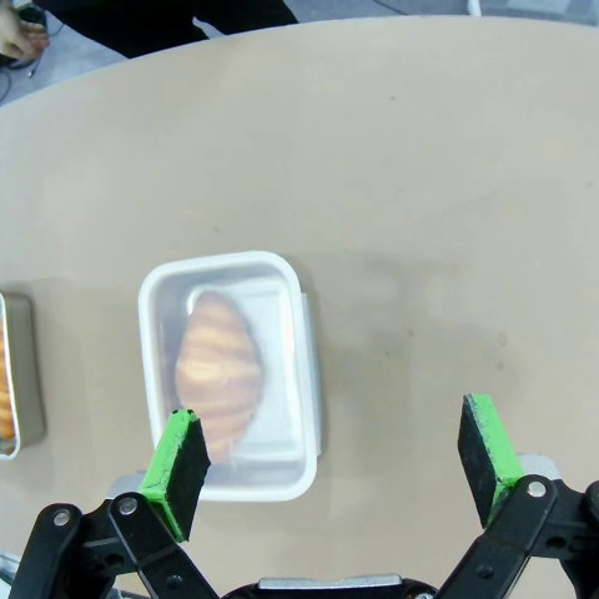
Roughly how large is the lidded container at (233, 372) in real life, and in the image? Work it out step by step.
Physical size: about 20.5 cm
Edges: (216, 256), (245, 500)
Apparent size = sqrt((245 - 216)^2 + (500 - 256)^2) = 246 px
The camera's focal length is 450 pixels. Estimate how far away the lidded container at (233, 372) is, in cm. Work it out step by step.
Depth = focal length * physical size / apparent size = 450 * 20.5 / 246 = 37.5 cm
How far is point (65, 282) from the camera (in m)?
0.419
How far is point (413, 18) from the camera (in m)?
0.372
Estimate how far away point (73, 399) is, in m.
0.419
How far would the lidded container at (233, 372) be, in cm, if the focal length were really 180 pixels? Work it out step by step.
Depth = focal length * physical size / apparent size = 180 * 20.5 / 246 = 15.0 cm
